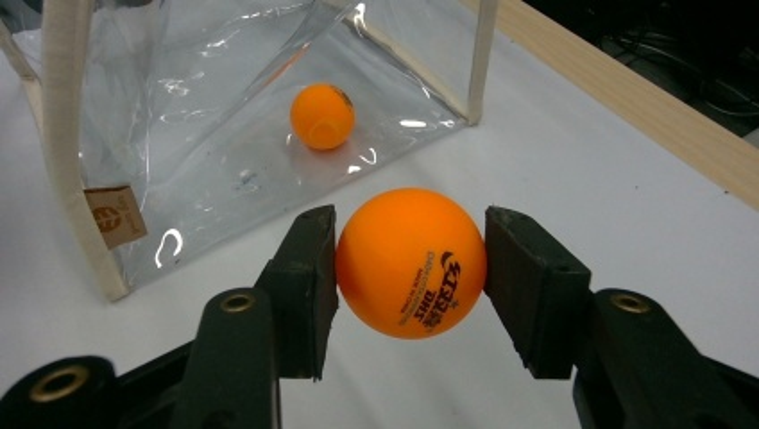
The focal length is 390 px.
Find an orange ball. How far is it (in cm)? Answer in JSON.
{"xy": [412, 261], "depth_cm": 8.0}
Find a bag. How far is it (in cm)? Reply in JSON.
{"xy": [224, 108], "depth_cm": 27.5}
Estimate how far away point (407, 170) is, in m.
0.250
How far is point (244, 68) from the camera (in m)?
0.302
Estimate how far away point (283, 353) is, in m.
0.073
